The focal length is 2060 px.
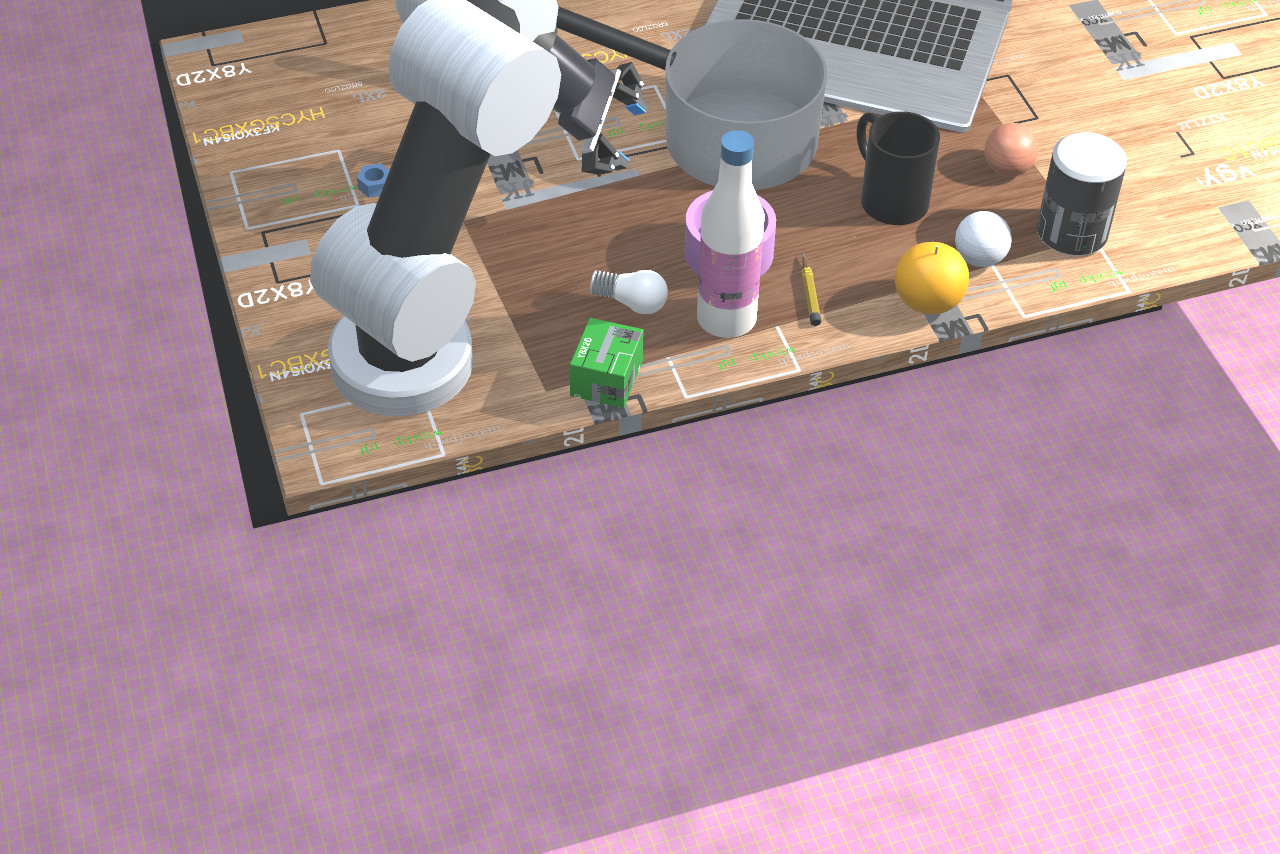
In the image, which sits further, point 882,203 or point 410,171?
point 882,203

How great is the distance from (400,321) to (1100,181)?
28.00 inches

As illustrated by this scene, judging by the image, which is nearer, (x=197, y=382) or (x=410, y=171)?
(x=410, y=171)

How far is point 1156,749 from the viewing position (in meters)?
2.785

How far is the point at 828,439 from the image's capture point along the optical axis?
313.8 centimetres

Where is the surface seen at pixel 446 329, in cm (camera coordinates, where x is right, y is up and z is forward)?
(-18.1, 9.1, 193.3)

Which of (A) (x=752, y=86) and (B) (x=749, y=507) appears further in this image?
(B) (x=749, y=507)

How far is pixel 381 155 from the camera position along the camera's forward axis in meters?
2.215

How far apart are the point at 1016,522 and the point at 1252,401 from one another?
0.464 meters

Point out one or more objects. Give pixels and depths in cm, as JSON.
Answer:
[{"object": "pot", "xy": [731, 88], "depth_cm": 228.7}, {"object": "ball", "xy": [983, 239], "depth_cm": 207.2}]

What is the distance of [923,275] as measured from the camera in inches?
79.56

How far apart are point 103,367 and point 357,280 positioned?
145.5 centimetres

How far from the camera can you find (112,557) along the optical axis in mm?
2976

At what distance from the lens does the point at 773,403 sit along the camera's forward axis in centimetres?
318.5

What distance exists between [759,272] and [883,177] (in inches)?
7.90

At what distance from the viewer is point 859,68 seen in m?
2.300

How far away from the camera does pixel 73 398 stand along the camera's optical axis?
10.417 feet

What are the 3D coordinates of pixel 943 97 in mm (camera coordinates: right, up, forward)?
(334, 363, 2269)
